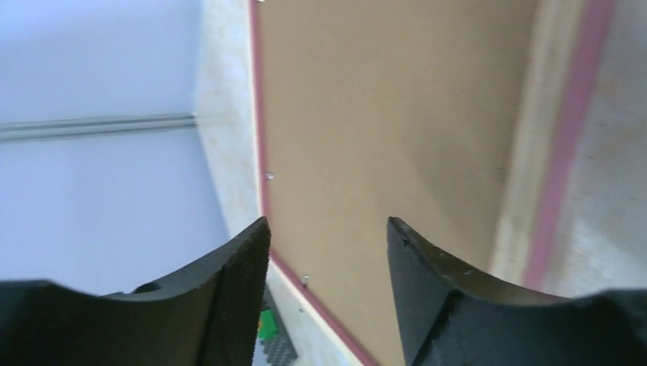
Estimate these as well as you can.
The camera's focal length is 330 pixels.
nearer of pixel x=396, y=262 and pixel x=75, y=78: pixel x=396, y=262
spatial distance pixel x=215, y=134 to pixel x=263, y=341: 15.6 inches
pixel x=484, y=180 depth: 6.7 inches
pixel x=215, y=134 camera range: 25.9 inches
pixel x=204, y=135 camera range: 29.3 inches
